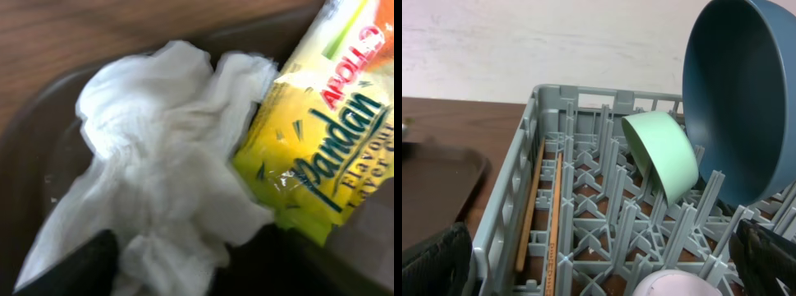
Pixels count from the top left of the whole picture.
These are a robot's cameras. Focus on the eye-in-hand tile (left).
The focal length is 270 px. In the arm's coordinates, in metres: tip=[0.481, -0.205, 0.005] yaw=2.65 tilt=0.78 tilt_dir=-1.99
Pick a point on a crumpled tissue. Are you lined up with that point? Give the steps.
Crumpled tissue: pixel (171, 164)
Going straight down, the gripper lands at: (195, 242)
Error right in the picture: about -0.006 m
Error up in the picture: about 0.024 m
Picture right, in the arm's axes = (cos(yaw), sin(yaw)) = (cos(2.65), sin(2.65)) = (-0.882, 0.472)
Picture up, in the arm's axes = (-sin(yaw), cos(yaw)) = (-0.472, -0.882)
Move = error right * picture right + error up * picture up = -0.006 * (-0.882, 0.472) + 0.024 * (-0.472, -0.882) = (-0.006, -0.024) m
Goal = tip + move = (0.481, -0.205) + (-0.006, -0.024) = (0.475, -0.229) m
Distance to move = sqrt((-0.006)^2 + (-0.024)^2) = 0.025 m
Lined up (within 0.02 m)? 0.025 >= 0.02, so no
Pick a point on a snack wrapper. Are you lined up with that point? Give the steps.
Snack wrapper: pixel (343, 123)
Going straight down, the gripper lands at: (195, 242)
Error right in the picture: about 0.053 m
Error up in the picture: about 0.039 m
Picture right, in the arm's axes = (cos(yaw), sin(yaw)) = (cos(2.65), sin(2.65)) = (-0.882, 0.472)
Picture up, in the arm's axes = (-sin(yaw), cos(yaw)) = (-0.472, -0.882)
Move = error right * picture right + error up * picture up = 0.053 * (-0.882, 0.472) + 0.039 * (-0.472, -0.882) = (-0.065, -0.009) m
Goal = tip + move = (0.481, -0.205) + (-0.065, -0.009) = (0.416, -0.214) m
Distance to move = sqrt((-0.065)^2 + (-0.009)^2) = 0.066 m
Lined up (within 0.02 m)? 0.066 >= 0.02, so no
